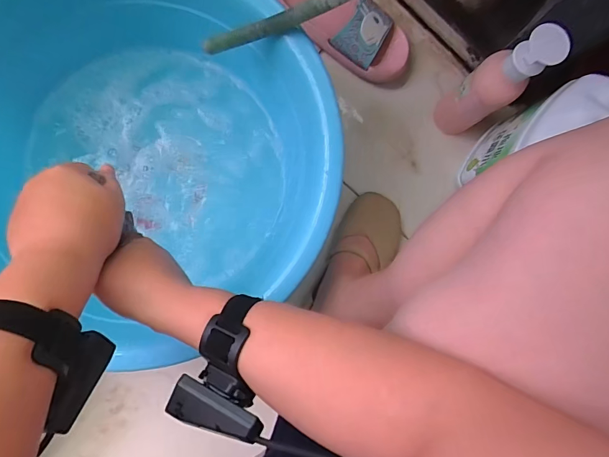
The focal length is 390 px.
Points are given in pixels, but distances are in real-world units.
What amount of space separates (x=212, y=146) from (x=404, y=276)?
0.337 meters

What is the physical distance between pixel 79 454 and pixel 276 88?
0.579 metres

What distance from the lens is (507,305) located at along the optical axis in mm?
233

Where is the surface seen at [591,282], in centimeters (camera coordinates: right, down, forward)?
(15.1, 2.8, 20.7)

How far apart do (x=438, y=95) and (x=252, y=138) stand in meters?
0.304

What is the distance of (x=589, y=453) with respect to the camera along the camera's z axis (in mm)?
185

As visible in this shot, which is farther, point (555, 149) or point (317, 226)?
point (317, 226)

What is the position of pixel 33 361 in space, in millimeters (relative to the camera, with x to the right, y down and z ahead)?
(-159, 78, 231)

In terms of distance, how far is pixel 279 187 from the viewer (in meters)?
0.555

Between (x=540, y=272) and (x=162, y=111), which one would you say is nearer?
(x=540, y=272)

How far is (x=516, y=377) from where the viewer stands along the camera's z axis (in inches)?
9.33

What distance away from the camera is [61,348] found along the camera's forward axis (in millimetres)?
253

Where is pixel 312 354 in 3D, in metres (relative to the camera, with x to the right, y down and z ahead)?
(0.006, 0.084, 0.263)

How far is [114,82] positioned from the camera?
1.746ft

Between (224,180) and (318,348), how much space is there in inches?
13.87

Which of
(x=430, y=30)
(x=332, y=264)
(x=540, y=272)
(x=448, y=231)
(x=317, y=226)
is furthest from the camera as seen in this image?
(x=430, y=30)

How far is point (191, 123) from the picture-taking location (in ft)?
1.818

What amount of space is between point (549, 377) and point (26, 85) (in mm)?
621

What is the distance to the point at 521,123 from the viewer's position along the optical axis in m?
0.489

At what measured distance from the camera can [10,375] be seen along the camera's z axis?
0.214 metres

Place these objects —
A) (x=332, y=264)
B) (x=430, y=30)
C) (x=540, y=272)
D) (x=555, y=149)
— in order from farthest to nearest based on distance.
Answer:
(x=430, y=30), (x=332, y=264), (x=555, y=149), (x=540, y=272)

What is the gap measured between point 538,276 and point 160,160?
479 mm
